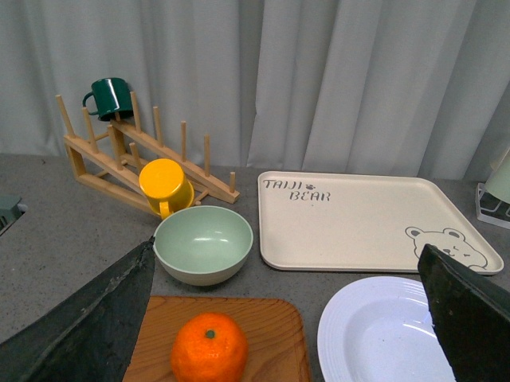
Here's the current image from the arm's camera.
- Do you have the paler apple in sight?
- no
- Where in the image do you see the plate, and how far from the camera (in meters)?
- column 374, row 335, 0.386 m
